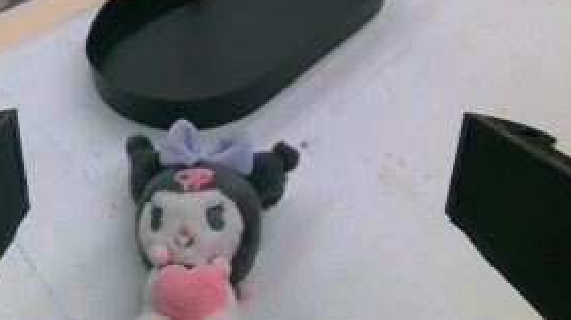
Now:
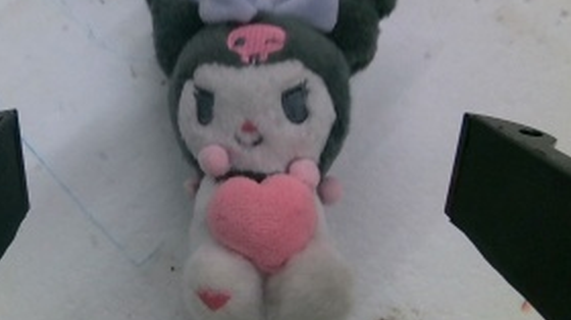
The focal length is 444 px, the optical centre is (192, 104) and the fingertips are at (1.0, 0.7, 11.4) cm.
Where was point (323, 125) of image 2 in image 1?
[233, 232]
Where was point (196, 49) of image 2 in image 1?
[155, 182]
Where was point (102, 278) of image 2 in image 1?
out of view
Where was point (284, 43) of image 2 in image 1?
[211, 179]
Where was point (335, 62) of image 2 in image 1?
[246, 193]
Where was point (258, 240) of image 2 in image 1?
[181, 303]
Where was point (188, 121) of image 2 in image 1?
[145, 229]
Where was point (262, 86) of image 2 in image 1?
[193, 204]
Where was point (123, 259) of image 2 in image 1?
out of view
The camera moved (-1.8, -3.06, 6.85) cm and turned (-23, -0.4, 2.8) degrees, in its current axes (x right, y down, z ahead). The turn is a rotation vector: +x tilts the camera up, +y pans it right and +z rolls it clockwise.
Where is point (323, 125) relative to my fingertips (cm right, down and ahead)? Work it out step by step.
Match in image 1: (233, 232)
Lens distortion: small
Without the rotation = (233, 232) rotated by (23, 0.4, -2.8) degrees = (237, 48)
Disparity in x = 237 - 323 = -86 px
Pixels from centre = 237 - 192 = 45 px
Depth = (focal length * move right - pixels from centre * move ahead) / disparity = (444 * (-1.8) - 45 * 6.85) / (-86) = (-799.2 - 308.25) / (-86) = -1107.45 / (-86) = 12.9 cm
Right of the camera = (x - centre x) * depth / focal length = (323 - 192) * 12.9 / 444 = 3.8 cm
Down from the camera = (y - centre y) * depth / focal length = (125 - 104) * 12.9 / 444 = 0.6 cm
From the fingertips = (right, down, depth) - fingertips = (3.8, 0.6, 12.9) - (1.0, 0.7, 11.4) = (2.8, -0.1, 1.5) cm
Between the fingers? no
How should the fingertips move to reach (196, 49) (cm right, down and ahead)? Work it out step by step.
Match in image 1: (155, 182)
Lens distortion: small
Without the rotation = (155, 182) rotated by (23, 0.4, -2.8) degrees = (157, 3)
Disparity in y = 3 - 49 = -46 px
Pixels from centre = 3 - 104 = -101 px
Depth = (focal length * move down - pixels from centre * move ahead) / disparity = (444 * (-3.06) - (-101) * 6.85) / (-46) = (-1358.64 - (-691.85)) / (-46) = -666.79 / (-46) = 14.5 cm
Right of the camera = (x - centre x) * depth / focal length = (196 - 192) * 14.5 / 444 = 0.1 cm
Down from the camera = (y - centre y) * depth / focal length = (49 - 104) * 14.5 / 444 = -1.8 cm
From the fingertips = (right, down, depth) - fingertips = (0.1, -1.8, 14.5) - (1.0, 0.7, 11.4) = (-0.9, -2.5, 3.1) cm
Between the fingers? no
